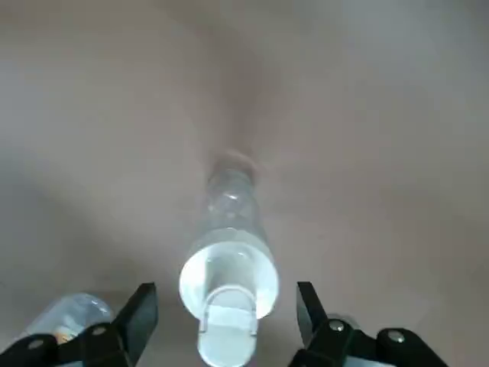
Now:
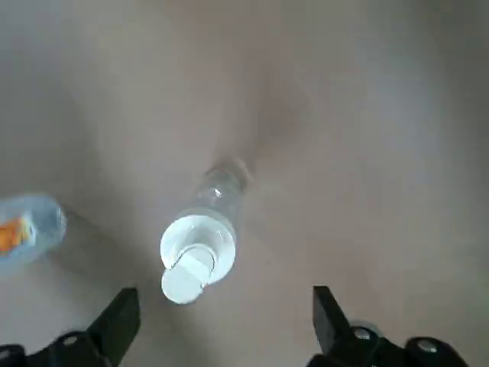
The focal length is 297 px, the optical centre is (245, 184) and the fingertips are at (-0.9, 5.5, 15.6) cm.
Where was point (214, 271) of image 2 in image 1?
[258, 308]
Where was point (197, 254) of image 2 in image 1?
[226, 298]
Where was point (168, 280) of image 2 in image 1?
[208, 347]
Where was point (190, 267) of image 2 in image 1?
[226, 320]
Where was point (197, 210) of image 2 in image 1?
[207, 239]
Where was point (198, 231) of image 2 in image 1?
[216, 263]
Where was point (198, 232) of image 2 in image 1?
[216, 264]
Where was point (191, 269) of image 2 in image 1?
[229, 322]
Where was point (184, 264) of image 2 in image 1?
[217, 321]
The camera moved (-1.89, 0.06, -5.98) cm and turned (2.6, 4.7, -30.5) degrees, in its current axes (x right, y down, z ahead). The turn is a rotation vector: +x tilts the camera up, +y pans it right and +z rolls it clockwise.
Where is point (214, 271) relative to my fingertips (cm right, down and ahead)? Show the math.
Match in image 1: (258, 308)
Lens distortion: small
With the camera's turn undone = (258, 308) rotated by (-2.6, -4.7, 30.5) degrees = (165, 307)
Shift in x = 165 − 214 = -49 px
Pixels from centre = 165 − 245 = -80 px
Depth = (focal length × move right − pixels from centre × move ahead) / shift = (297 × (-1.89) − (-80) × (-5.98)) / (-49) = (-561.33 − 478.4) / (-49) = -1039.73 / (-49) = 21.2 cm
Right of the camera = (x − centre x) × depth / focal length = (214 − 245) × 21.2 / 297 = -2.2 cm
Down from the camera = (y − centre y) × depth / focal length = (271 − 184) × 21.2 / 297 = 6.2 cm
From the fingertips = (right, down, depth) − fingertips = (-2.2, 6.2, 21.2) − (-0.9, 5.5, 15.6) = (-1.3, 0.7, 5.6) cm
Between the fingers? no
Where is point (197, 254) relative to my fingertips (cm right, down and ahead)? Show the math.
Match in image 1: (226, 298)
Lens distortion: small
With the camera's turn undone = (226, 298) rotated by (-2.6, -4.7, 30.5) degrees = (141, 282)
Shift in x = 141 − 197 = -56 px
Pixels from centre = 141 − 245 = -104 px
Depth = (focal length × move right − pixels from centre × move ahead) / shift = (297 × (-1.89) − (-104) × (-5.98)) / (-56) = (-561.33 − 621.92) / (-56) = -1183.25 / (-56) = 21.1 cm
Right of the camera = (x − centre x) × depth / focal length = (197 − 245) × 21.1 / 297 = -3.4 cm
Down from the camera = (y − centre y) × depth / focal length = (254 − 184) × 21.1 / 297 = 5.0 cm
From the fingertips = (right, down, depth) − fingertips = (-3.4, 5.0, 21.1) − (-0.9, 5.5, 15.6) = (-2.5, -0.5, 5.5) cm
Between the fingers? no
